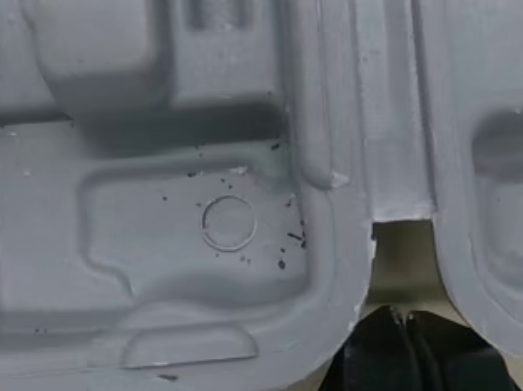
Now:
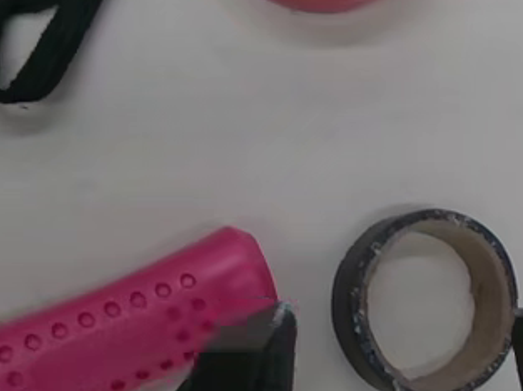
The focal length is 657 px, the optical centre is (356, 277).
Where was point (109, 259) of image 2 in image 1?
out of view
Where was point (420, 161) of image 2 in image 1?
out of view
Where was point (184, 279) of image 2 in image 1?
out of view
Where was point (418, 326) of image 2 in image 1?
out of view
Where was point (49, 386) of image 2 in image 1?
out of view
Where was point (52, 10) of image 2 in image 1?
out of view
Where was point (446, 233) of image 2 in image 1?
out of view
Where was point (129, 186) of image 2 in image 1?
out of view
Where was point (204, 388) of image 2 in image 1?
on the gripper
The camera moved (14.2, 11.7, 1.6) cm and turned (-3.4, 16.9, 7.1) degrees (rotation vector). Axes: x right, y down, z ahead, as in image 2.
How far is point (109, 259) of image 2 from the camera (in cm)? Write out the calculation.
Match in image 1: out of view, so can't triangulate
Estimated depth ≈ 12.6 cm
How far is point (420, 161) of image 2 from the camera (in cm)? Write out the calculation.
Match in image 1: out of view, so can't triangulate
Estimated depth ≈ 14.9 cm
